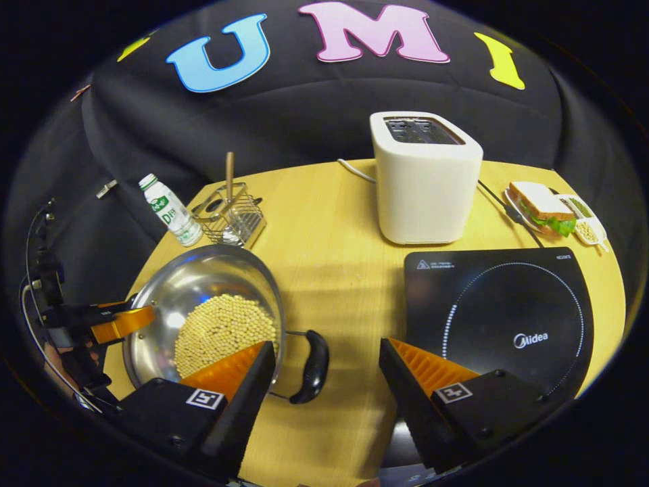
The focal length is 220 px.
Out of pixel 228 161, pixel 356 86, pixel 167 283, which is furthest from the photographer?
pixel 356 86

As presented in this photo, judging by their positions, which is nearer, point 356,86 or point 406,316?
point 406,316

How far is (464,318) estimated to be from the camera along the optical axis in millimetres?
169

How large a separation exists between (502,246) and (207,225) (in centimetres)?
49.9

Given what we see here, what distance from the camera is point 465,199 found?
223 millimetres

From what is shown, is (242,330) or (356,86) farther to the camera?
(356,86)

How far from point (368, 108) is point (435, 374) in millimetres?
660

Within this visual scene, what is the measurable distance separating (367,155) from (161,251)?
682 mm

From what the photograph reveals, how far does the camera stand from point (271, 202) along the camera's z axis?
1.598ft

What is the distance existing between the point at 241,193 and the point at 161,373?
359mm

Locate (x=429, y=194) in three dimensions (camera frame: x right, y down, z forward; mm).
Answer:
(121, -65, 227)

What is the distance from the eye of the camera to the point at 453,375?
77 millimetres

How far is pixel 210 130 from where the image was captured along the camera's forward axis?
1.712 ft

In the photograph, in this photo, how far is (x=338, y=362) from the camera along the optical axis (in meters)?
0.217

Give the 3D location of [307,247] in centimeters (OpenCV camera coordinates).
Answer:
(-2.7, 0.8, 35.8)

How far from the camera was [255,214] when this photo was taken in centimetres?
39.6

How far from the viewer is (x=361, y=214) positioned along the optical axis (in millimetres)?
383

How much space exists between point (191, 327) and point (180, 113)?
0.672 metres

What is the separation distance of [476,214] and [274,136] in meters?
0.582

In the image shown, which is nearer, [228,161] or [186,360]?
[186,360]

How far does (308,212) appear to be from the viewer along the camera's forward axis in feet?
1.393

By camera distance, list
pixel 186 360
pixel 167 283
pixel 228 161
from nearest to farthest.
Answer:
pixel 186 360 → pixel 167 283 → pixel 228 161

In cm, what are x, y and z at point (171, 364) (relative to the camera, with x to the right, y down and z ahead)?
(-22.9, 20.3, 21.6)
